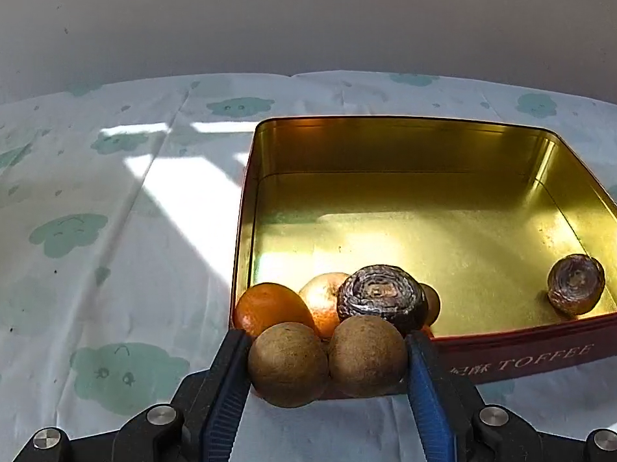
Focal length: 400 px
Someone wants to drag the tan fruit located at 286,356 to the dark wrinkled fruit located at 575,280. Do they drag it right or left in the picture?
right

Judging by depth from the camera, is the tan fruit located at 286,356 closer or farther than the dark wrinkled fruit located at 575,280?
closer

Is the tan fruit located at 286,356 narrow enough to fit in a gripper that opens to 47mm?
yes

